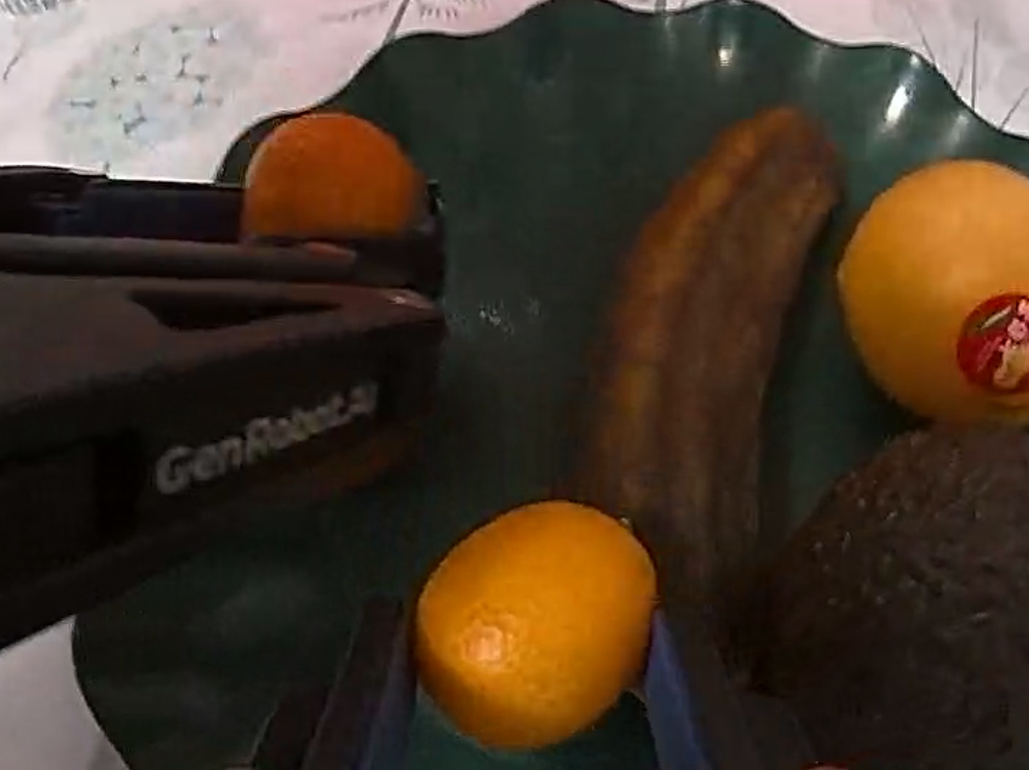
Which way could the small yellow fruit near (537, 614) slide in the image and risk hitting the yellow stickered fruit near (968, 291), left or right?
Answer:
right
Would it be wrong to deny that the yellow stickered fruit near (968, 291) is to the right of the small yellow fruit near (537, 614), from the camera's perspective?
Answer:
yes
